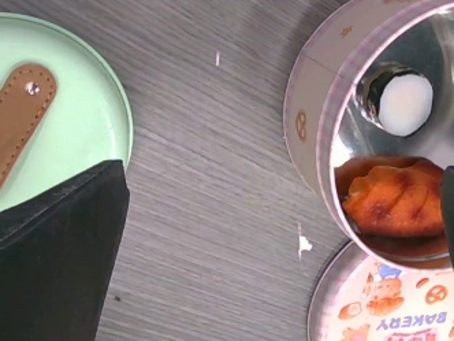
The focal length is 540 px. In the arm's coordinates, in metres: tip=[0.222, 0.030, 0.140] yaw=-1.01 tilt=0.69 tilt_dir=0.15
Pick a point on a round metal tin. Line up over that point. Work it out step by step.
Round metal tin: at (389, 337)
Where the gripper would land: (203, 84)
Gap right in the picture ≈ 0.109 m
Gap up in the picture ≈ -0.167 m
Picture right, in the arm's axes = (cos(yaw), sin(yaw)) = (cos(-1.01), sin(-1.01)) = (0.532, -0.847)
Picture up, in the arm's axes = (-sin(yaw), cos(yaw)) = (0.847, 0.532)
Move = gap right × picture right + gap up × picture up = 0.109 × (0.532, -0.847) + (-0.167) × (0.847, 0.532) = (-0.083, -0.181) m
Target = tip + move = (0.222, 0.030) + (-0.083, -0.181) = (0.139, -0.151) m
Length of the move = √((-0.083)² + (-0.181)²) = 0.199 m
Lined up before the move (within 0.02 m)? 0.199 ≥ 0.02, so no
